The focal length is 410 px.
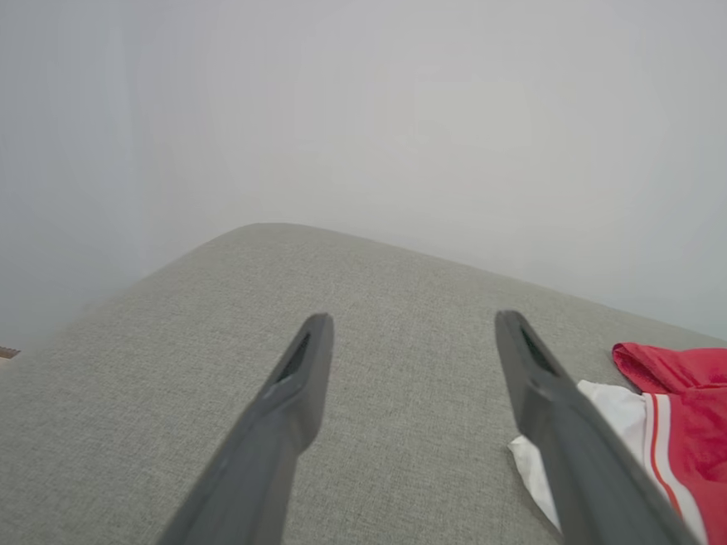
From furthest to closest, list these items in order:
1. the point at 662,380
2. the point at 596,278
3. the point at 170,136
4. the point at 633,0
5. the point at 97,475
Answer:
the point at 170,136, the point at 596,278, the point at 633,0, the point at 662,380, the point at 97,475

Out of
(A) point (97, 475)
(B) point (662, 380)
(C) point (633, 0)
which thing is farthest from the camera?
(C) point (633, 0)

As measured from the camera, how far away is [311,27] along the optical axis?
566 millimetres

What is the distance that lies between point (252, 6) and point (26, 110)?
0.357 metres

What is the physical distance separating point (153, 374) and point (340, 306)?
0.490 feet

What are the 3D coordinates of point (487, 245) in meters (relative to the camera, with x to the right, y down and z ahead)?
(0.198, -0.043, 0.632)

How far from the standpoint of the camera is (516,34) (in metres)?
0.496

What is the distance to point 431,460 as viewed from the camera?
0.795 ft

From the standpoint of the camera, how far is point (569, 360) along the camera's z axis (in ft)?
1.074

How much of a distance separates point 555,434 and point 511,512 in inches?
7.59

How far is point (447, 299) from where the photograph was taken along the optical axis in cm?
39.8

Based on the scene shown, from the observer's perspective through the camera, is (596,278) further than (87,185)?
No

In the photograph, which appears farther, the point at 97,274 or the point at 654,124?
the point at 97,274

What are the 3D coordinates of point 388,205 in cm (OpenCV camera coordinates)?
(4.1, -10.7, 64.9)

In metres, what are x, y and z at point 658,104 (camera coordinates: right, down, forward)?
(0.392, -0.225, 0.483)

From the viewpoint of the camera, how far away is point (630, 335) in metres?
0.374

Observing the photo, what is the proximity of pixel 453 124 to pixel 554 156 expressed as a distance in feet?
0.505

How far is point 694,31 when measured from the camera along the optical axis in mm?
438

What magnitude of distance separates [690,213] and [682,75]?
0.194m

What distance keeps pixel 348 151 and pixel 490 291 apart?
13.11 inches

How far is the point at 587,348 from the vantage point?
346mm

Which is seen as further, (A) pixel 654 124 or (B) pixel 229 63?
(B) pixel 229 63

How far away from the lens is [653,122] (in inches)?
19.43
